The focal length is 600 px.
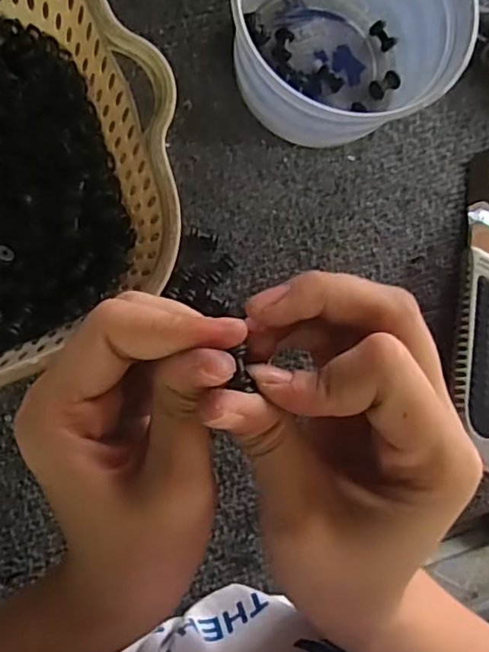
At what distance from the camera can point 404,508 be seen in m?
0.182

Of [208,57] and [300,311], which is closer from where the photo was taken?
[300,311]

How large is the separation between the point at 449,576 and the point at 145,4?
138.6 cm

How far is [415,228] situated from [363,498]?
8.25 inches

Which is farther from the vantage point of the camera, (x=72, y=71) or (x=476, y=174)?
(x=476, y=174)

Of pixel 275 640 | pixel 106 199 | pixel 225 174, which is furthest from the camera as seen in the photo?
pixel 225 174

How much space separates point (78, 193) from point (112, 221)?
0.020 metres

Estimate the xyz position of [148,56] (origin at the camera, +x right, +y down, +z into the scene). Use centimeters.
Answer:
(-4.0, -11.3, 24.8)

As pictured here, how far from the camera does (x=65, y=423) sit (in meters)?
0.180

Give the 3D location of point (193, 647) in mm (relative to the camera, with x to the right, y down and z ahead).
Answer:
(-23, 142, 270)

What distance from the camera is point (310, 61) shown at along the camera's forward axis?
1.131ft

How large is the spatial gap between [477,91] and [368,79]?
6.8 centimetres

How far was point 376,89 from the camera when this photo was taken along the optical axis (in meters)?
0.347

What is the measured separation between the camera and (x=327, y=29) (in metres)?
0.349

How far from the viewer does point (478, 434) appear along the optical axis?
13.15 inches

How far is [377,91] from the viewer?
34.7cm

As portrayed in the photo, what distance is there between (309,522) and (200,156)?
0.218 metres

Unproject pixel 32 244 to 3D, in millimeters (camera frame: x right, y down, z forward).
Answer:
(-100, -39, 277)

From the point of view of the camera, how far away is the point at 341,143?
0.346 m

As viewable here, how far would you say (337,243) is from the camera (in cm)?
34.5

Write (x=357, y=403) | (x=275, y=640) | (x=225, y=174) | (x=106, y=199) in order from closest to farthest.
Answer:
(x=357, y=403) < (x=275, y=640) < (x=106, y=199) < (x=225, y=174)

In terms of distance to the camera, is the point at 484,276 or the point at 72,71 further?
the point at 484,276

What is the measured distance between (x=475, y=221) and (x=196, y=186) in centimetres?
16.3
